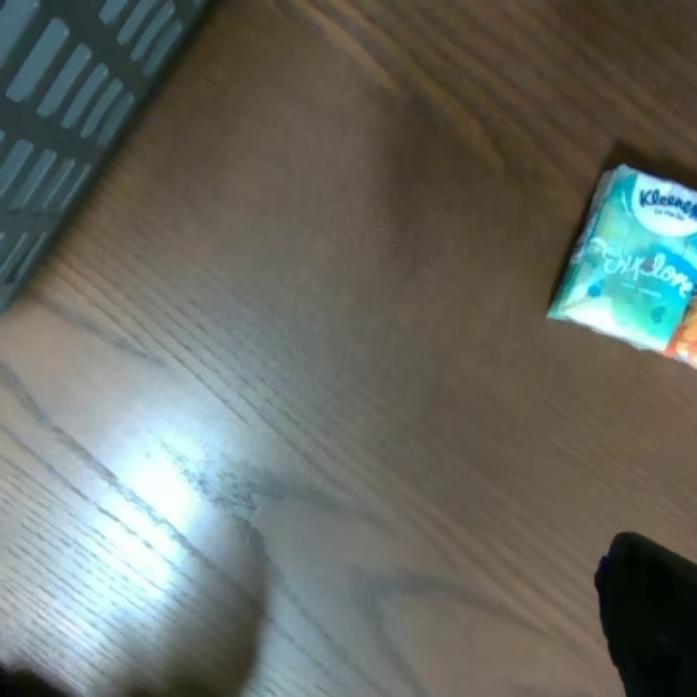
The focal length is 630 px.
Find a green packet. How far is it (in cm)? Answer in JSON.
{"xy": [653, 225], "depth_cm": 28.1}
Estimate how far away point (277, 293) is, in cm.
32.4
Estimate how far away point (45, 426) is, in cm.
33.9
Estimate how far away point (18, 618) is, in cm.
35.1
